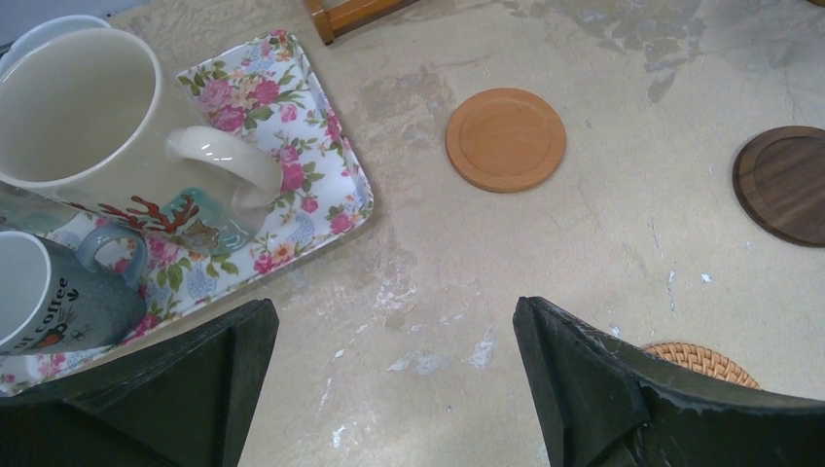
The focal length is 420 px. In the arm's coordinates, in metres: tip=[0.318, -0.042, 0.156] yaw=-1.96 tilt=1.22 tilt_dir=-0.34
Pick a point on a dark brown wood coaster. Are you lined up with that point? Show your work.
Dark brown wood coaster: at (780, 161)
Where the gripper would land, going straight down: (435, 354)
Gap right in the image ≈ 0.243 m
Gap up in the image ≈ 0.126 m
Image right, in the arm's axes = (cos(yaw), sin(yaw)) = (cos(-1.96), sin(-1.96)) = (-0.379, -0.925)
Image up, in the arm's axes = (-sin(yaw), cos(yaw)) = (0.925, -0.379)
Move = gap right × image right + gap up × image up = 0.243 × (-0.379, -0.925) + 0.126 × (0.925, -0.379) = (0.024, -0.273) m
New position = tip + move = (0.318, -0.042) + (0.024, -0.273) = (0.342, -0.315) m
Length of the move = √(0.024² + (-0.273)²) = 0.274 m
Lined up (within 0.02 m)? 0.274 ≥ 0.02, so no
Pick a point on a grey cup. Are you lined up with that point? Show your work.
Grey cup: at (73, 305)
Where the gripper would land, going straight down: (435, 354)
Gap right in the image ≈ -0.204 m
Gap up in the image ≈ 0.021 m
Image right, in the arm's axes = (cos(yaw), sin(yaw)) = (cos(-1.96), sin(-1.96)) = (-0.379, -0.925)
Image up, in the arm's axes = (-sin(yaw), cos(yaw)) = (0.925, -0.379)
Move = gap right × image right + gap up × image up = -0.204 × (-0.379, -0.925) + 0.021 × (0.925, -0.379) = (0.097, 0.181) m
New position = tip + move = (0.318, -0.042) + (0.097, 0.181) = (0.415, 0.139) m
Length of the move = √(0.097² + 0.181²) = 0.205 m
Lined up (within 0.02 m)? 0.205 ≥ 0.02, so no
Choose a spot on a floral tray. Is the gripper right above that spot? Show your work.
Floral tray: at (253, 88)
Where the gripper would land, going straight down: (435, 354)
Gap right in the image ≈ -0.157 m
Gap up in the image ≈ 0.228 m
Image right, in the arm's axes = (cos(yaw), sin(yaw)) = (cos(-1.96), sin(-1.96)) = (-0.379, -0.925)
Image up, in the arm's axes = (-sin(yaw), cos(yaw)) = (0.925, -0.379)
Move = gap right × image right + gap up × image up = -0.157 × (-0.379, -0.925) + 0.228 × (0.925, -0.379) = (0.270, 0.059) m
New position = tip + move = (0.318, -0.042) + (0.270, 0.059) = (0.588, 0.017) m
Length of the move = √(0.270² + 0.059²) = 0.276 m
Lined up (within 0.02 m)? 0.276 ≥ 0.02, so no
